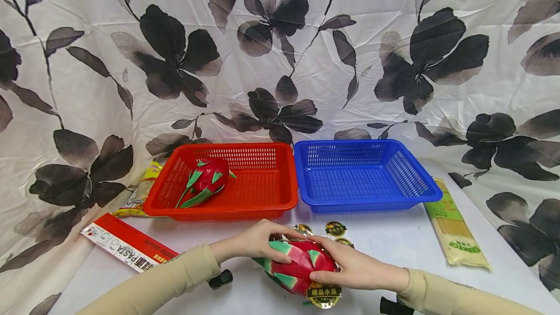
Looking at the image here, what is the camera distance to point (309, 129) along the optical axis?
0.687m

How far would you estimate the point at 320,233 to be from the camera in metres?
0.532

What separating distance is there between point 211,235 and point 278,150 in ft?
1.051

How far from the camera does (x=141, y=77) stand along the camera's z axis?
1.819 feet

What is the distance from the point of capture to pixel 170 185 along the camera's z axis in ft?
1.855

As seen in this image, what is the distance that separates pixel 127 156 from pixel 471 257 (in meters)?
0.888

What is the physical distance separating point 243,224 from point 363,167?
0.442 m

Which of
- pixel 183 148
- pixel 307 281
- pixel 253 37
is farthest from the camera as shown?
pixel 183 148

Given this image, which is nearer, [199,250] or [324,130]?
[199,250]

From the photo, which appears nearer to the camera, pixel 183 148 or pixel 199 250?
pixel 199 250

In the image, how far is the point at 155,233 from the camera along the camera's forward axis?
1.761 ft

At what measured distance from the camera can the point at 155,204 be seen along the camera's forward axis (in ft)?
1.597

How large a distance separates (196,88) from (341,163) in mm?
525

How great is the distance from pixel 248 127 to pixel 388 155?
18.77 inches

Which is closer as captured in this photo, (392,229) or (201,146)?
(392,229)

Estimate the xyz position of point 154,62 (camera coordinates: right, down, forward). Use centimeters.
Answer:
(-33.7, -26.6, 54.0)

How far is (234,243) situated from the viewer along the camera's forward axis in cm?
36.4

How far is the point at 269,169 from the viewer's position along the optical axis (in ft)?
2.323

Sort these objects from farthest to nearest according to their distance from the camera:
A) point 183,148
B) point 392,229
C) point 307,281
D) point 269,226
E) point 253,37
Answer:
1. point 183,148
2. point 392,229
3. point 253,37
4. point 269,226
5. point 307,281

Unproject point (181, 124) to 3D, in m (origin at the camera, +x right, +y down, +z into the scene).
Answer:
(-0.334, -0.111, 0.674)

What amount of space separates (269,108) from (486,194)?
0.677 m

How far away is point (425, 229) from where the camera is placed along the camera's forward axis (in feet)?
1.820

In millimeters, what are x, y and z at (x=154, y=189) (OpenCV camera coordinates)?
(-319, 89, 510)
